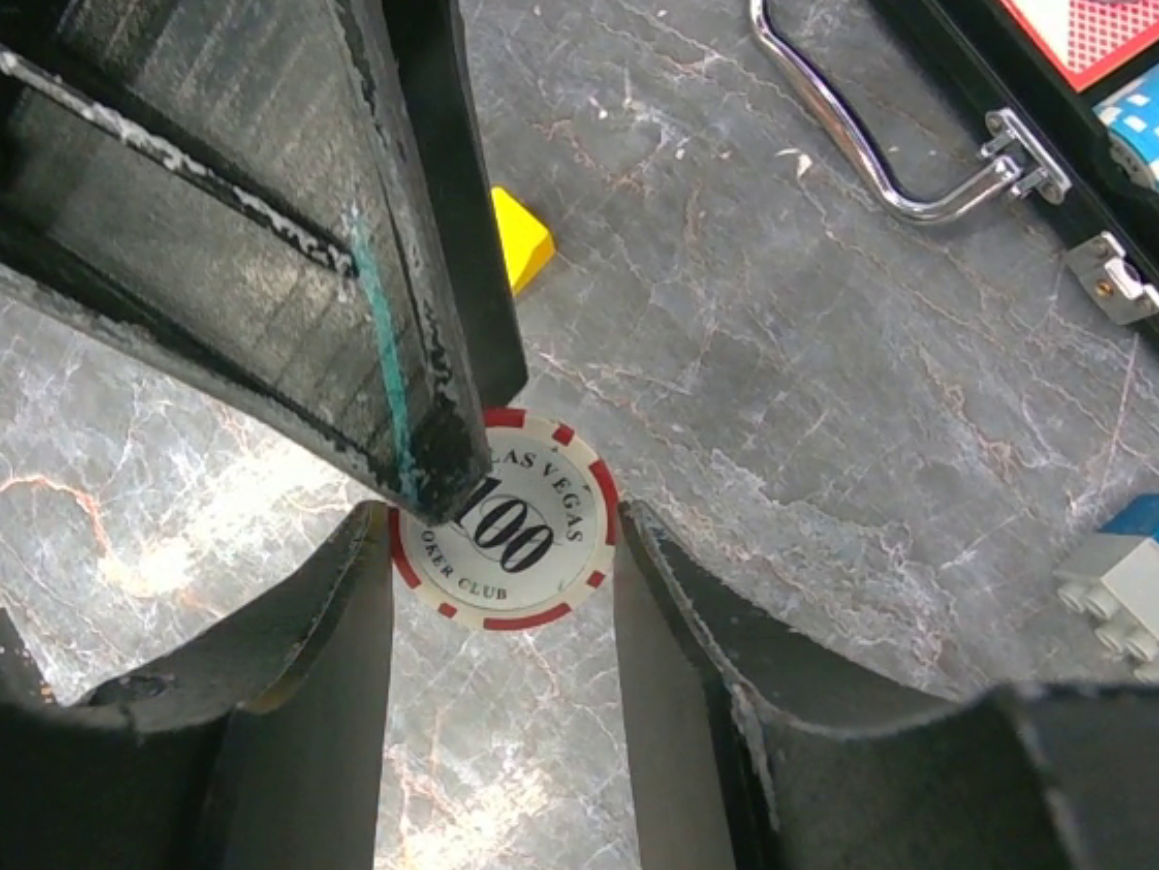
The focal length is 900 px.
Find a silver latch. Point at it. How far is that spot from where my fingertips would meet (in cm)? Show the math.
Where the fingertips would meet: pixel (509, 519), depth ≈ 14.9 cm
Silver latch: pixel (1131, 300), depth ≈ 25.9 cm
Forward = object depth − fingertip depth = 25.9 − 14.9 = 11.0 cm
Right of the fingertips ≈ 18.1 cm
Down from the fingertips ≈ -5.1 cm
Distance = √(forward² + right² + down²) = √(11.0² + 18.1² + (-5.1)²) = 21.8 cm
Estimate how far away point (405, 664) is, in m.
0.310
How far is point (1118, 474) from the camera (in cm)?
28.5
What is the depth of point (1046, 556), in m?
0.286
